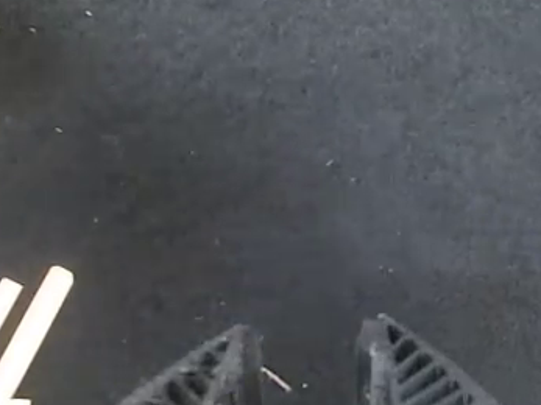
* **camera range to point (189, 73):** 6.9 in
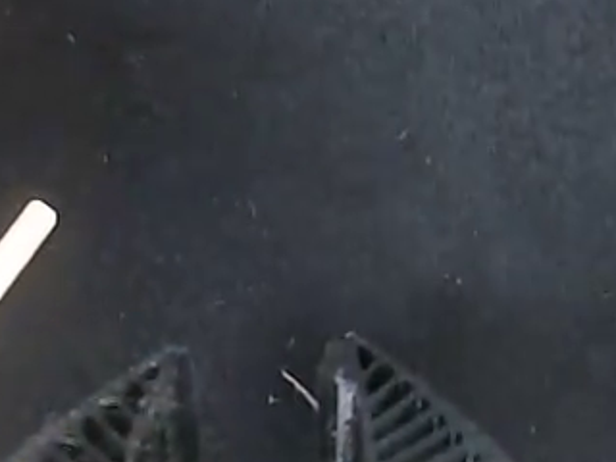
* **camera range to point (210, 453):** 5.8 in
